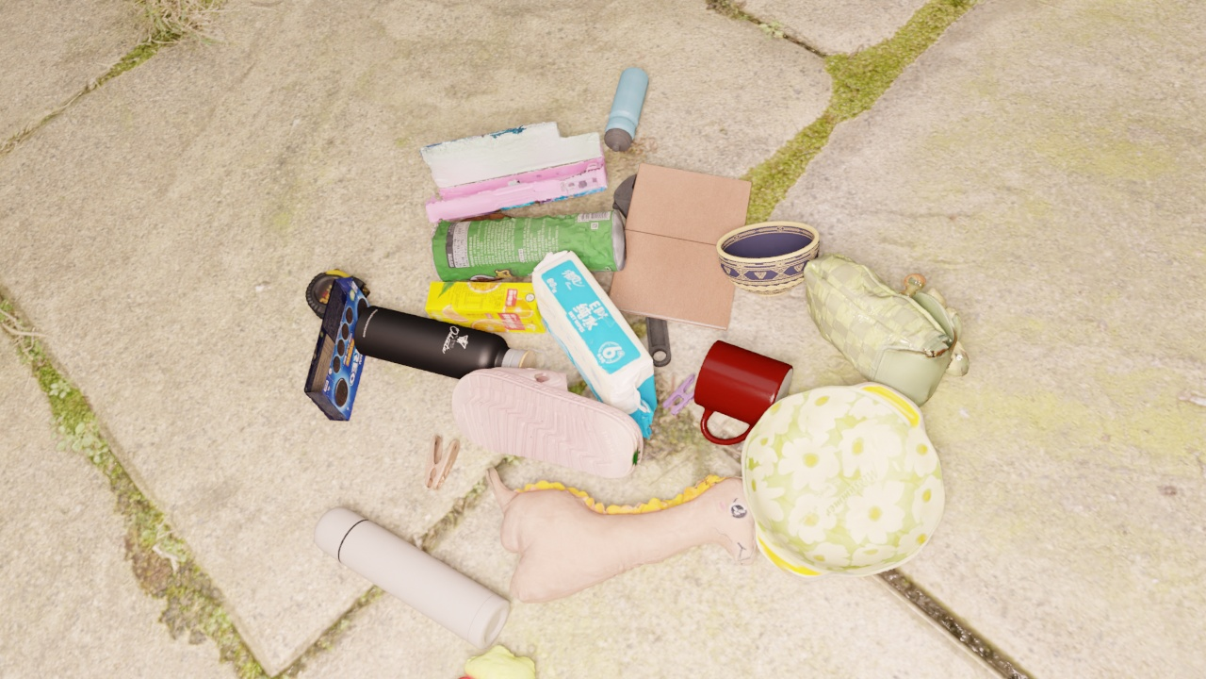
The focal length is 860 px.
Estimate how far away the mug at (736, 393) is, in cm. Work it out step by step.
Edges: (750, 350), (717, 444)
Real size across the line of sight ~ 10.5 cm
Size in pixels = sqrt((750 - 717)**2 + (444 - 350)**2) = 100 px
Depth = focal length * real size / size in pixels = 860 * 10.5 / 100 = 90.3 cm
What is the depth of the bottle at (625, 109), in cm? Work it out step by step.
Edges: (637, 67), (615, 151)
Real size across the line of sight ~ 11.4 cm
Size in pixels = sqrt((637 - 615)**2 + (151 - 67)**2) = 87 px
Depth = focal length * real size / size in pixels = 860 * 11.4 / 87 = 112.7 cm
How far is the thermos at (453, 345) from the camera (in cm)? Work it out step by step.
Edges: (355, 324), (527, 364)
Real size across the line of sight ~ 20.4 cm
Size in pixels = sqrt((527 - 355)**2 + (364 - 324)**2) = 177 px
Depth = focal length * real size / size in pixels = 860 * 20.4 / 177 = 99.1 cm
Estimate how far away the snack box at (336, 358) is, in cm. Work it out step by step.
Edges: (360, 281), (325, 415)
Real size across the line of sight ~ 16.2 cm
Size in pixels = sqrt((360 - 325)**2 + (415 - 281)**2) = 138 px
Depth = focal length * real size / size in pixels = 860 * 16.2 / 138 = 101.0 cm
